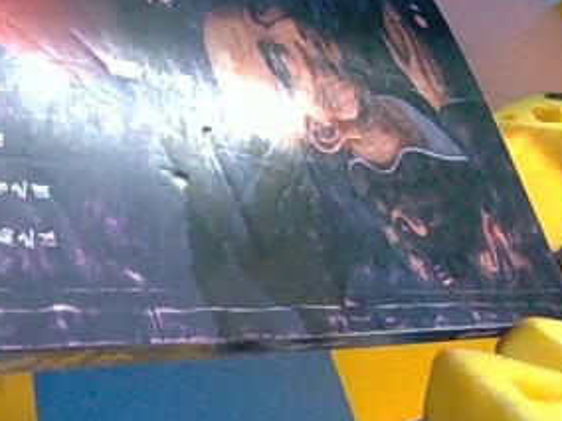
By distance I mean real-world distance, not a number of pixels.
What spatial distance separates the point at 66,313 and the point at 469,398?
0.05m

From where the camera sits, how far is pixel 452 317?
0.608ft

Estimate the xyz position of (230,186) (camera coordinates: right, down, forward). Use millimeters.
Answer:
(-10, -5, 145)

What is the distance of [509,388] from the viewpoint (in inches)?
3.36

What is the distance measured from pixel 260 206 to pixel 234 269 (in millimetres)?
17

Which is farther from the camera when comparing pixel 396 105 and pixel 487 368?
pixel 396 105

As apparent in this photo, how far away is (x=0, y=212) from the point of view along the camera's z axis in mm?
105

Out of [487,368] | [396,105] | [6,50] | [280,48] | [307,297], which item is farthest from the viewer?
[396,105]

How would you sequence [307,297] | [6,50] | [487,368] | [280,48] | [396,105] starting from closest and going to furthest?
[487,368] < [6,50] < [307,297] < [280,48] < [396,105]

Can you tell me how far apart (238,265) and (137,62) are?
42 mm

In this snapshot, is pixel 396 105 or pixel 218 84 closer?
pixel 218 84

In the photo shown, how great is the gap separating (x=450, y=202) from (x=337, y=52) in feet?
0.16

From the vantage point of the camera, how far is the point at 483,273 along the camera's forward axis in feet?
0.67

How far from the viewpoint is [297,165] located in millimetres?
166

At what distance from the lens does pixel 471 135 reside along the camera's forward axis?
9.12 inches

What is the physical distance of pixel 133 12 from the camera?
0.15m

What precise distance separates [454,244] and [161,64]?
91 millimetres

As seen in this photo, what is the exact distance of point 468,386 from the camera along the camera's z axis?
0.294 feet

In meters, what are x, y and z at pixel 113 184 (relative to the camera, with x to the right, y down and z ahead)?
(-0.027, -0.004, 0.124)

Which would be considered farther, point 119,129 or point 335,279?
point 335,279

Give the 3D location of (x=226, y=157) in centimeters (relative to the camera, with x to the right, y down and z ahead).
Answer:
(-1.1, -1.0, 14.8)

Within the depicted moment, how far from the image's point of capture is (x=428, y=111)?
0.719ft

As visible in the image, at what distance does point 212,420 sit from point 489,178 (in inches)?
12.79
